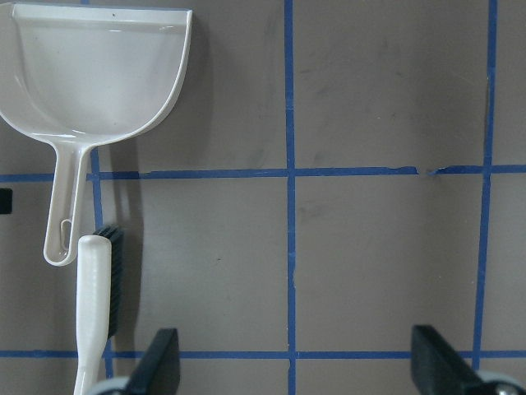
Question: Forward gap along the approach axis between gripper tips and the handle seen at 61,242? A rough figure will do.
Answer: Estimated 26 cm.

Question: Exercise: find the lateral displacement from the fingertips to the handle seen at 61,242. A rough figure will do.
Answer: About 24 cm left.

